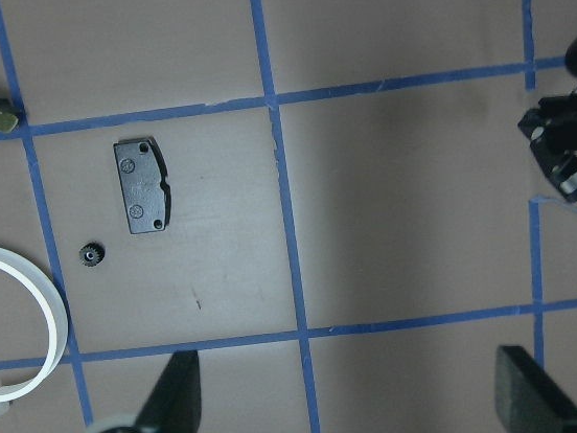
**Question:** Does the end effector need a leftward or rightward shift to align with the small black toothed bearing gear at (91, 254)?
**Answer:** Left.

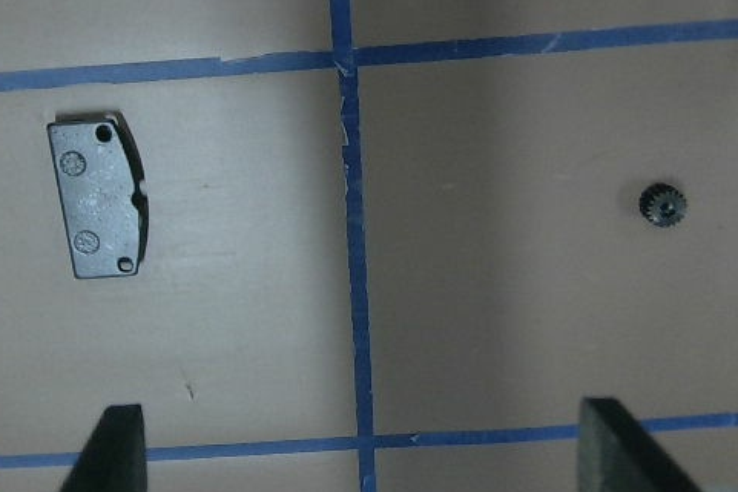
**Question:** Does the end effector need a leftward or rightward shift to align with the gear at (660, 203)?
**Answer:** Right.

